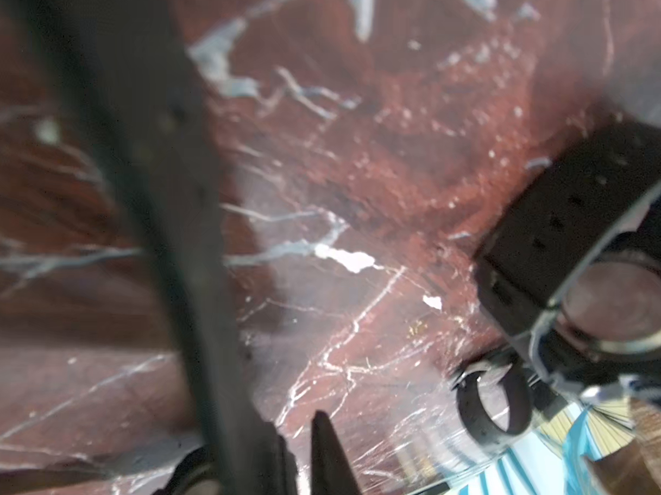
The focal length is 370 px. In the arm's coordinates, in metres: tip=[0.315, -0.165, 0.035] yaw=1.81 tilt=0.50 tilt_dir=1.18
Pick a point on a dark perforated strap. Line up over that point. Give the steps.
Dark perforated strap: pixel (115, 122)
Where the gripper would land: (263, 365)
Gap right in the picture ~ -0.016 m
Gap up in the picture ~ 0.077 m
Picture right, in the arm's axes = (cos(yaw), sin(yaw)) = (cos(1.81), sin(1.81)) = (-0.237, 0.972)
Picture up, in the arm's axes = (-sin(yaw), cos(yaw)) = (-0.972, -0.237)
Move = gap right * picture right + gap up * picture up = -0.016 * (-0.237, 0.972) + 0.077 * (-0.972, -0.237) = (-0.071, -0.034) m
Goal = tip + move = (0.315, -0.165) + (-0.071, -0.034) = (0.244, -0.199) m
Length of the move = sqrt((-0.071)**2 + (-0.034)**2) = 0.079 m
Lined up already (within 0.02 m)? 0.079 >= 0.02, so no
